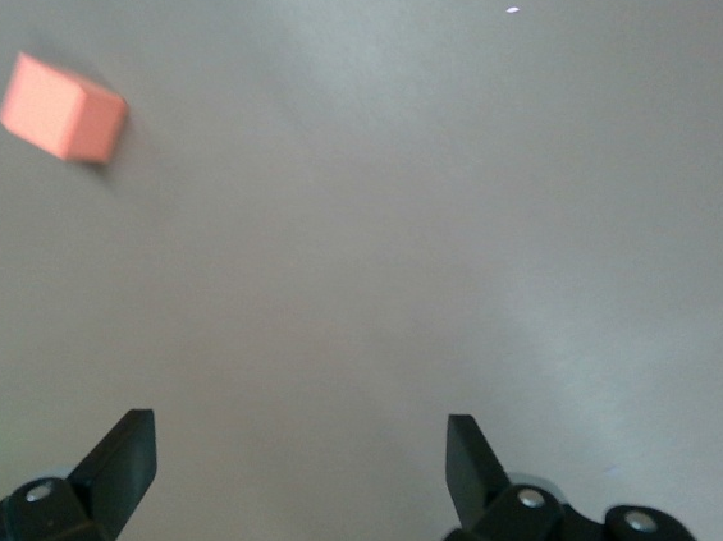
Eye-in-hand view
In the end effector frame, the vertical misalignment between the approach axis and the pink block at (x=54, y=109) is 16 cm up.
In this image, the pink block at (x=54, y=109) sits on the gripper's left.
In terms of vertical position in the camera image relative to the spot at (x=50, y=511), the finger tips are further up.
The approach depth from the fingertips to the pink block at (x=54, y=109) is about 25 cm.
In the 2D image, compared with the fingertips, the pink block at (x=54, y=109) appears higher.
